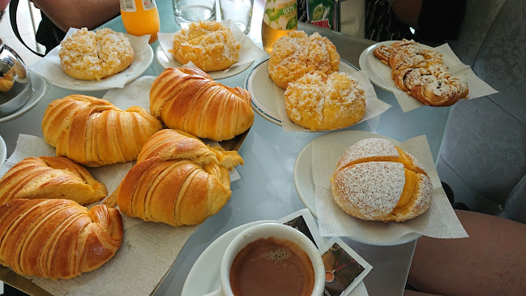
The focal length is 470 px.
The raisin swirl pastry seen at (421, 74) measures 7.2 centimeters across.
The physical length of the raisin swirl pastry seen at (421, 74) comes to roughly 13.8 centimeters.
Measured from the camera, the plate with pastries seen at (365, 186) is 48.0 centimeters away.
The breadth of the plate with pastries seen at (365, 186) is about 14.7 centimeters.
